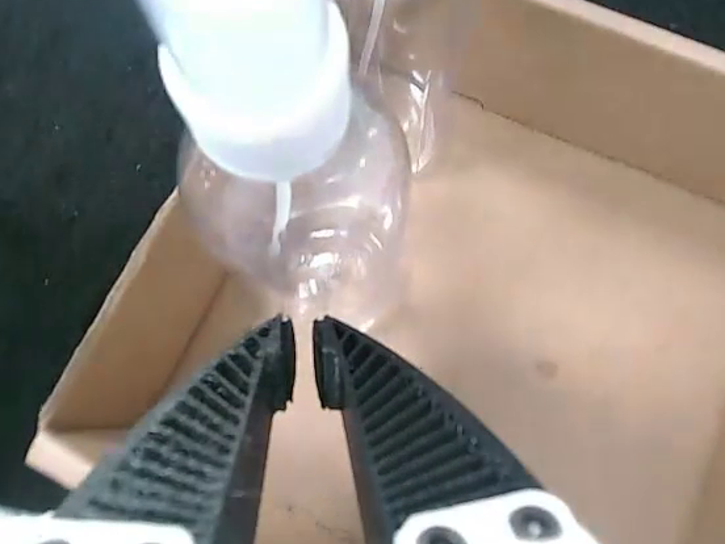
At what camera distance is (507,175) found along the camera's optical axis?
194 mm

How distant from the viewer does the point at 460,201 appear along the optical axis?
7.57 inches

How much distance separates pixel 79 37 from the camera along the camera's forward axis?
20.4 centimetres

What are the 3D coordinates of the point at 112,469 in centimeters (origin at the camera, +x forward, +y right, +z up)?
(9.0, -3.8, -3.0)

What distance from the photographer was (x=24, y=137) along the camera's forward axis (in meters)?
0.195

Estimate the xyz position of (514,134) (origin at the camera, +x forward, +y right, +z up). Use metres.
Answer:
(0.199, 0.051, 0.046)

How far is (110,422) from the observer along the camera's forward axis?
0.166 m

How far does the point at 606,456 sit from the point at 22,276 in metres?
0.183

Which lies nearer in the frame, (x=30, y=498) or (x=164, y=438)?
(x=164, y=438)

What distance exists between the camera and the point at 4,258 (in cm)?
18.6

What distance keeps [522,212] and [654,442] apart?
7.6 centimetres

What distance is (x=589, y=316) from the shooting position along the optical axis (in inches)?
7.05

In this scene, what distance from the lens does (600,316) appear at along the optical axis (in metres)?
0.179

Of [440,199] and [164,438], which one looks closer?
[164,438]

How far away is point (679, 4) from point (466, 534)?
0.198 m

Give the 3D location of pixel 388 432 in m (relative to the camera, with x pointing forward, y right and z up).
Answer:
(0.100, 0.004, -0.027)

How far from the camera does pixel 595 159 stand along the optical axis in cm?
19.6

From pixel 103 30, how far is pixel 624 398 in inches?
8.17

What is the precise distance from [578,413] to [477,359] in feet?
0.104

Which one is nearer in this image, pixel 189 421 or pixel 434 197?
pixel 189 421

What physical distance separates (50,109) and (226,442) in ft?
0.507
